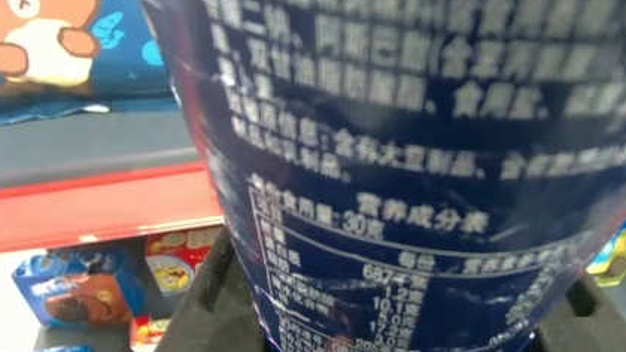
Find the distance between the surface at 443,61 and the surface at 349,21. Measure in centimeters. Around 0.7 centimeters.
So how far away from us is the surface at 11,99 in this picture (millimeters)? Roughly 314 millimeters from the viewpoint.
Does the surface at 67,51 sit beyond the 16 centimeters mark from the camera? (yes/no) yes
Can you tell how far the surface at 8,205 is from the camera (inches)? Somewhere near 11.6 inches.
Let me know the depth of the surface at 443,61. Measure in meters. Its depth is about 0.034 meters.
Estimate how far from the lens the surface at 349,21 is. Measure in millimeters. I'd estimate 34 millimeters.
